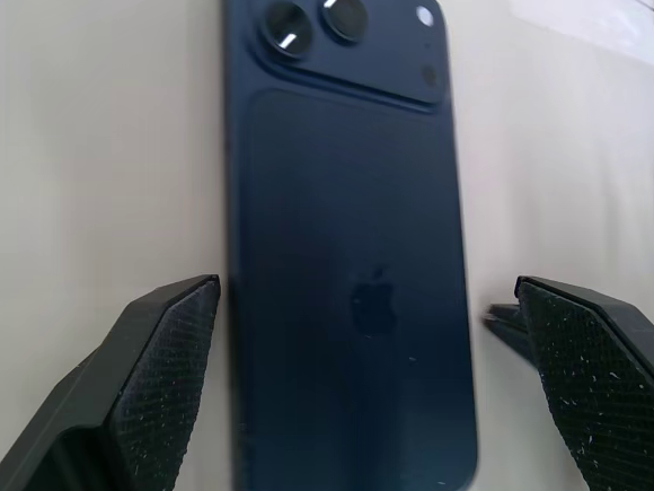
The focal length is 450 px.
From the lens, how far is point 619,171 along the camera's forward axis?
0.227 meters

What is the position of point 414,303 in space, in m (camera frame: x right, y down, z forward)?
(0.025, 0.016, 0.127)

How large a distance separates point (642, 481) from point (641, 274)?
0.670 feet

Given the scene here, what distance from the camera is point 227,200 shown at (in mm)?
105

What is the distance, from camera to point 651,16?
0.271m

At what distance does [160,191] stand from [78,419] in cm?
5.8

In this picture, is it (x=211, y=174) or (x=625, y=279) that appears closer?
(x=211, y=174)

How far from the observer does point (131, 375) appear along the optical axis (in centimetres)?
6.1

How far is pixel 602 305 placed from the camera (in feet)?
0.244

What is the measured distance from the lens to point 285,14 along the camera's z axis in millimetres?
110

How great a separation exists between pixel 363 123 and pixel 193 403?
8.2cm

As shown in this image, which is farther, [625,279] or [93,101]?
[625,279]

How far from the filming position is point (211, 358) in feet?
0.323

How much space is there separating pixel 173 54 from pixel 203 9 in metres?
0.015

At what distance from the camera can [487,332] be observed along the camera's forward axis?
15.1 cm

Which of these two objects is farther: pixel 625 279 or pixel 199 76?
pixel 625 279

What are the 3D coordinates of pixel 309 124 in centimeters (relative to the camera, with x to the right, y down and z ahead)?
(-0.4, -3.0, 11.1)

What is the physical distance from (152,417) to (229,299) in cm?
3.8

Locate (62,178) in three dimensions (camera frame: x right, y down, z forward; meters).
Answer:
(-0.055, -0.014, 0.092)

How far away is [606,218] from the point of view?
215mm

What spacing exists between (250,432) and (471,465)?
7.4 cm
